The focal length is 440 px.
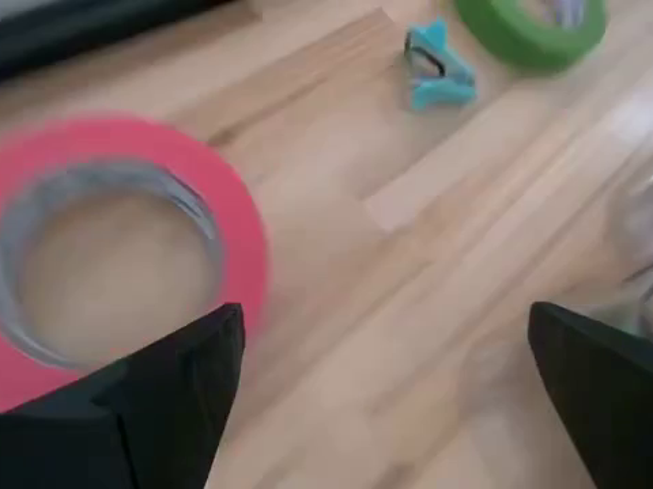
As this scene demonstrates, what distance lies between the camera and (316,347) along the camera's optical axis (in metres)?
0.208

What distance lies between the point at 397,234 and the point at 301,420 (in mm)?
107

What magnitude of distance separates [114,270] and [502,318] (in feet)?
0.650

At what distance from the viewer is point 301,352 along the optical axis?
20.6 cm

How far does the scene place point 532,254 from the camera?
262 millimetres

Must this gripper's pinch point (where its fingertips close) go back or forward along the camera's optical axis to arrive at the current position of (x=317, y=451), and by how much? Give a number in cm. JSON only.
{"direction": "forward", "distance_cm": 8.6}

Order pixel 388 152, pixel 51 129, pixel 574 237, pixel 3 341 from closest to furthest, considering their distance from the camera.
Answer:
pixel 3 341 < pixel 51 129 < pixel 388 152 < pixel 574 237

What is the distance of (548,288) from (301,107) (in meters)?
0.181

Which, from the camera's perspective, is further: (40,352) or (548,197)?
(548,197)

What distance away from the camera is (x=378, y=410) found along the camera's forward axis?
0.681 feet

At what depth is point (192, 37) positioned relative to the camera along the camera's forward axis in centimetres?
23.7

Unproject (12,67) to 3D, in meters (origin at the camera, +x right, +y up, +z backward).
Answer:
(-0.135, 0.077, -0.198)

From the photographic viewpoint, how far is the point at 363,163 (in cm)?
24.5

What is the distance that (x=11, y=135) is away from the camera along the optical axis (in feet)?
0.647

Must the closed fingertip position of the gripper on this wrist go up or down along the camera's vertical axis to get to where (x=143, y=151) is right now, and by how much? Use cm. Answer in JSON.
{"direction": "up", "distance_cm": 5.9}

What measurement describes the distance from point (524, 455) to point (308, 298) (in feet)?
0.462

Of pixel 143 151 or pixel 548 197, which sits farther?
pixel 548 197

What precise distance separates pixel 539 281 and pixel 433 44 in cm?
15.7

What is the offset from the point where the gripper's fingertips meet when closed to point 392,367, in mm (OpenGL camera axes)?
(16, -41, -107)

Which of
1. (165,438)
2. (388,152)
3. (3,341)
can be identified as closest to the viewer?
(165,438)

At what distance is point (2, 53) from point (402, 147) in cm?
19.3

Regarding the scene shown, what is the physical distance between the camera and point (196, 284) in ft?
0.660

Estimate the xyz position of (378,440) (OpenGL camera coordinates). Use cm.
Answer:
(2.5, -9.2, -20.3)

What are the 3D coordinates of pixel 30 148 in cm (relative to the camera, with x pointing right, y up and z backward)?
(-11.4, 3.7, -17.6)

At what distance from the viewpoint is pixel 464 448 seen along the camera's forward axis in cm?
21.4

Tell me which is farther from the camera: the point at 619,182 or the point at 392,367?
the point at 619,182

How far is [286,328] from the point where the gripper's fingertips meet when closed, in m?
0.106
